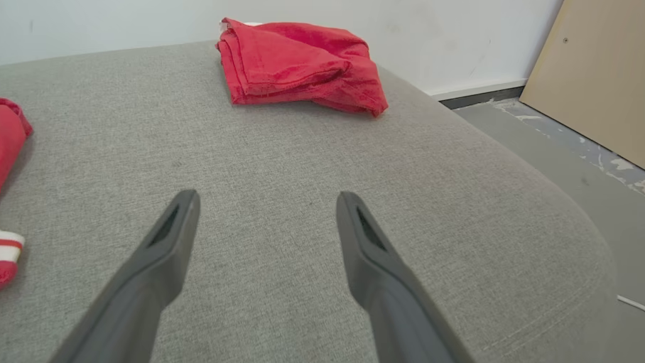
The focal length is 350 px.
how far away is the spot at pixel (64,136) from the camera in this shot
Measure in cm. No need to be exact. around 25 cm
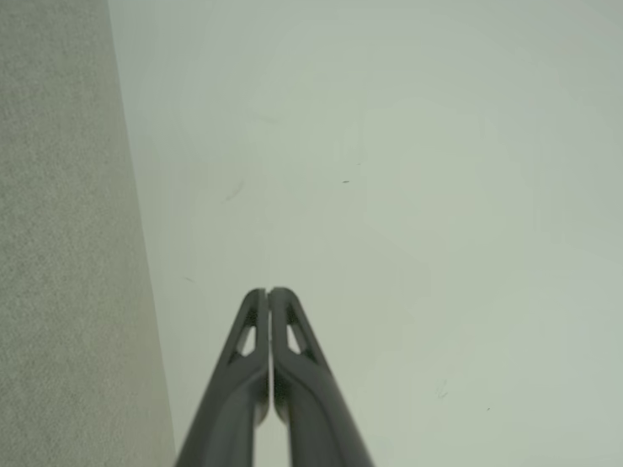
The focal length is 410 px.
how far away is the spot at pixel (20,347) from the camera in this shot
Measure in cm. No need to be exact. around 18 cm
